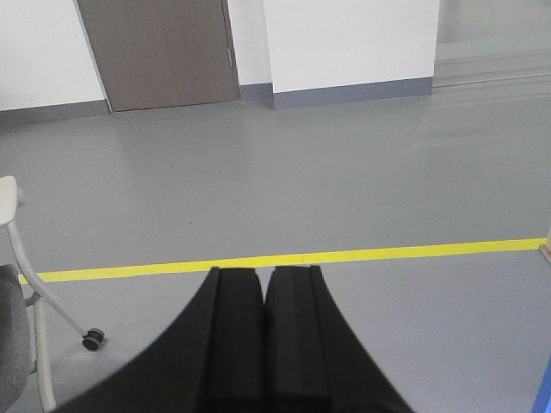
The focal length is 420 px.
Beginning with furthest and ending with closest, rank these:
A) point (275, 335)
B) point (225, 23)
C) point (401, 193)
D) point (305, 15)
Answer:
point (225, 23) > point (305, 15) > point (401, 193) > point (275, 335)

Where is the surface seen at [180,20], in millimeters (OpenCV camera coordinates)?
(-547, -1068, 2738)

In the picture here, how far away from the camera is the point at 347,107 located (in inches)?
104.51

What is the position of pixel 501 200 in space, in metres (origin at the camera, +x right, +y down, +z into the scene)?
(0.896, 0.049, 1.637)

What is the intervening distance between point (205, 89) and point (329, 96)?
877 mm

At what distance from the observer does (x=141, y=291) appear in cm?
145.2

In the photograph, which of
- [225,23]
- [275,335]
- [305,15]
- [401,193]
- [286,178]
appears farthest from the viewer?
[225,23]

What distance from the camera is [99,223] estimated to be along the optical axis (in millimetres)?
1859

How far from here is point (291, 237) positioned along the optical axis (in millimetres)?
1602

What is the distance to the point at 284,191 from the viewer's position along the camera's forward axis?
188.8 cm

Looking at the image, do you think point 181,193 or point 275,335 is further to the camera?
point 181,193

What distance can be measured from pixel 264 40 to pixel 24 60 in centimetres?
163.3

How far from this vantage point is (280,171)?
2.052 meters

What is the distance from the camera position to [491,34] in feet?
8.457

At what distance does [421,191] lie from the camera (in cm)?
175.3

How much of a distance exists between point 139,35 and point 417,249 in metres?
2.249

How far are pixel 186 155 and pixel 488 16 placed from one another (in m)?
1.933

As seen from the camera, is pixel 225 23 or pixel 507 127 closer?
pixel 507 127

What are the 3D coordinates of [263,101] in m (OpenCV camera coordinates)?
(-0.021, -0.596, 2.941)

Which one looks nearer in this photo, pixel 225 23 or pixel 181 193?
pixel 181 193

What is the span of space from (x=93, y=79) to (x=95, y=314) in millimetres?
2062

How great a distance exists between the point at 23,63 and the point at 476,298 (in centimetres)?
304.1

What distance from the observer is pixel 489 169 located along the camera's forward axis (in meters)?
1.834
